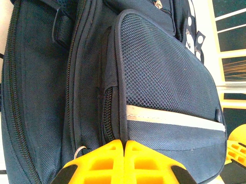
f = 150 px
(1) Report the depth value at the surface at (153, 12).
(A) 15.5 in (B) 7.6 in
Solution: B
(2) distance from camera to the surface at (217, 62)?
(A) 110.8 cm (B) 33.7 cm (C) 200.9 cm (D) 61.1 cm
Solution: D
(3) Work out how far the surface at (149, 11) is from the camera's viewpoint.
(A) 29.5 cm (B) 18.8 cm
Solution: B
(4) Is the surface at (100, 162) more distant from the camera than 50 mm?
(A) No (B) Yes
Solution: B
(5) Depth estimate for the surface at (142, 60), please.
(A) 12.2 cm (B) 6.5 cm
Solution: A
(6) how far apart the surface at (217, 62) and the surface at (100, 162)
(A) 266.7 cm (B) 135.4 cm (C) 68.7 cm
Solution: C
